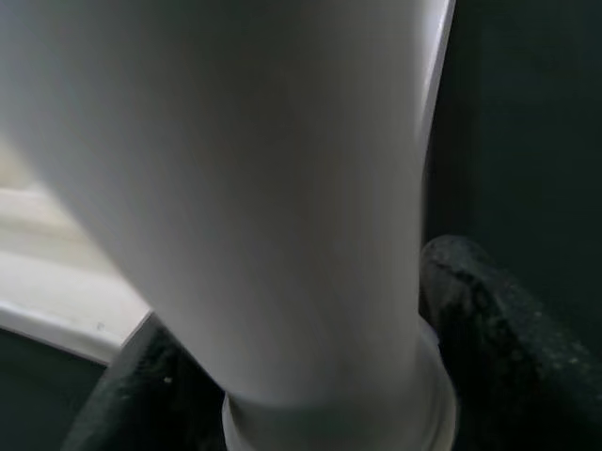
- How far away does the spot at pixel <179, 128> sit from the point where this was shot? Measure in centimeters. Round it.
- 4 centimeters.
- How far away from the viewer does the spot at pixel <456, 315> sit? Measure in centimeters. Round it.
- 7 centimeters.
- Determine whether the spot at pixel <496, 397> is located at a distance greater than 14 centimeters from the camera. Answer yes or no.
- No.
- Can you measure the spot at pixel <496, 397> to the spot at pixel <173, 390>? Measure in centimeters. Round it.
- 5 centimeters.
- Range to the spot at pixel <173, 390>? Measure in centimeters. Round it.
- 6 centimeters.
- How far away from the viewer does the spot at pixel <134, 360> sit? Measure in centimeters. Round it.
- 6 centimeters.
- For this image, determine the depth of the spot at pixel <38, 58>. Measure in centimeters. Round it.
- 5 centimeters.
